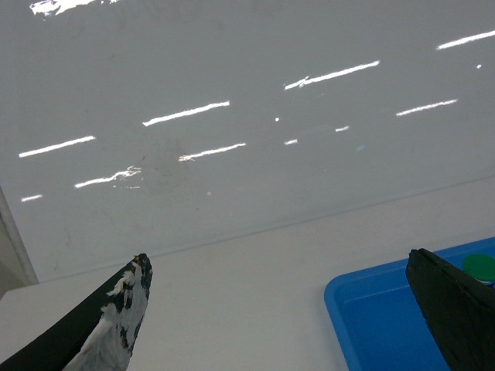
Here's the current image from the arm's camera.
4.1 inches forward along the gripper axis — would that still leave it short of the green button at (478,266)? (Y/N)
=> Y.
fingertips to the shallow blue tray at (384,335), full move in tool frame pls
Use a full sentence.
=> The end effector reaches the shallow blue tray at (384,335) with its fingertips after moving 6.0 inches right, 10.9 inches down and 6.4 inches forward.
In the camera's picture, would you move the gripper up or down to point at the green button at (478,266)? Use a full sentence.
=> In the camera picture, the vertical way to aim at the green button at (478,266) is down.
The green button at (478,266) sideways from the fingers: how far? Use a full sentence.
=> Relative to the jaws, the side-to-side position of the green button at (478,266) is 9.8 inches right.
